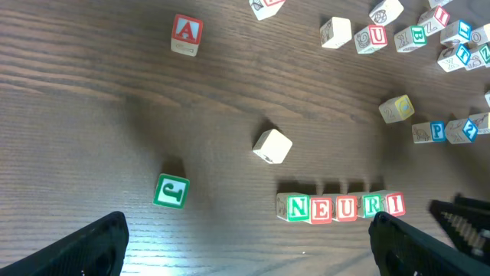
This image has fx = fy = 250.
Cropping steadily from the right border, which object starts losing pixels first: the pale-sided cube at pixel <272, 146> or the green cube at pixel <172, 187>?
the pale-sided cube
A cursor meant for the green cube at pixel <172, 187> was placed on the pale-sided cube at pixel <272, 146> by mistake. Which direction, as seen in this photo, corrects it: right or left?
left
